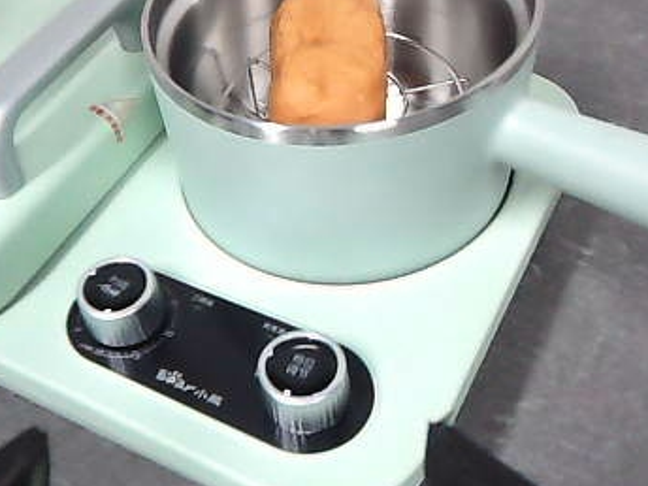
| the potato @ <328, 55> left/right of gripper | Right |
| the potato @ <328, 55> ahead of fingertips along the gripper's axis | 222 mm |
